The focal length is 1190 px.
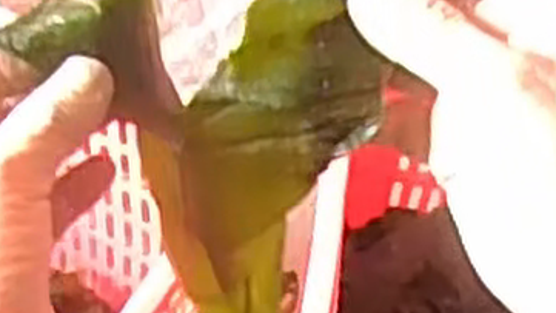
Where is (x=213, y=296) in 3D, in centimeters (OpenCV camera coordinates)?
(-2.4, 5.1, 43.2)

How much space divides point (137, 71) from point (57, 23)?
0.097 ft

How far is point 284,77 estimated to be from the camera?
360mm

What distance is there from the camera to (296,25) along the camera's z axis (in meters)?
0.351

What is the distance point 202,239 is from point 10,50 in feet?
0.312

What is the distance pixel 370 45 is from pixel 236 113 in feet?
0.152

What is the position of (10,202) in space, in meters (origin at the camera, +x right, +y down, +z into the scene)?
(-0.072, 0.012, 0.313)

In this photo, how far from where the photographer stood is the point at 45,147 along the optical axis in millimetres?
329

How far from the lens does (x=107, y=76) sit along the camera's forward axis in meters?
0.357

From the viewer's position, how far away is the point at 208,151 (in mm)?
378

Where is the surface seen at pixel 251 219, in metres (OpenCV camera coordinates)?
(-0.009, 0.021, 0.403)

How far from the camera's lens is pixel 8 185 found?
0.315 meters

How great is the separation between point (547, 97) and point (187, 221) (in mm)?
140

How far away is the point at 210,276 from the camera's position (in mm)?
420

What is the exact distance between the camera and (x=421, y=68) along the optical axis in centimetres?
34.0

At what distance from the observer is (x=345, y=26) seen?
35.3 centimetres
